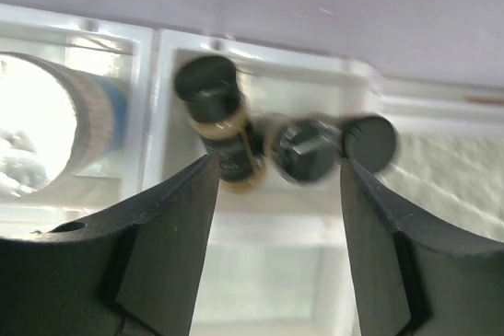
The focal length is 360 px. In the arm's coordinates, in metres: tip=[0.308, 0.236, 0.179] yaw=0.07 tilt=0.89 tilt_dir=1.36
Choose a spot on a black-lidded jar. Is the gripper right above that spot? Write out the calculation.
Black-lidded jar: pixel (205, 83)
Where the gripper would land: (238, 143)
Offset right in the image: about -0.023 m
Offset up in the image: about 0.038 m
Image right, in the arm's axes = (cos(yaw), sin(yaw)) = (cos(0.07), sin(0.07)) = (0.998, 0.070)
Image up, in the arm's axes = (-sin(yaw), cos(yaw)) = (-0.070, 0.998)
Move = offset right * image right + offset up * image up = -0.023 * (0.998, 0.070) + 0.038 * (-0.070, 0.998) = (-0.026, 0.036) m
New position = tip + move = (0.308, 0.236) + (-0.026, 0.036) = (0.282, 0.272) m
Length of the move = sqrt((-0.026)^2 + 0.036^2) = 0.044 m
Lined up (within 0.02 m)? 0.044 >= 0.02, so no
